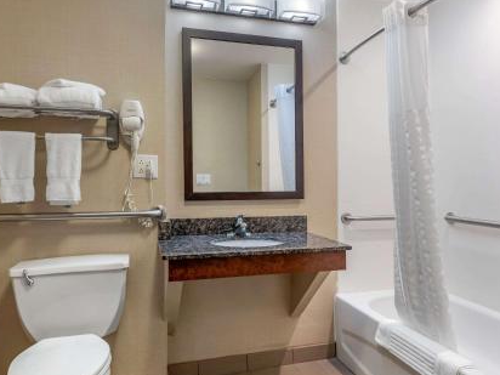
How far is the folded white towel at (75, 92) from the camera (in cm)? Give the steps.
Endpoints: (37, 91), (105, 95)
Physical size ≈ 29.2 cm
Apparent size = √((105 − 37)² + (95 − 91)²) = 68 px
Focal length ≈ 340 px
Distance = focal length × physical size ÷ apparent size = 340 × 29.2 ÷ 68 = 146.0 cm
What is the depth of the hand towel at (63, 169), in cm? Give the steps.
Endpoints: (63, 133), (63, 205)
Physical size ≈ 31.8 cm
Apparent size = 205 − 133 = 72 px
Distance = focal length × physical size ÷ apparent size = 340 × 31.8 ÷ 72 = 150.2 cm
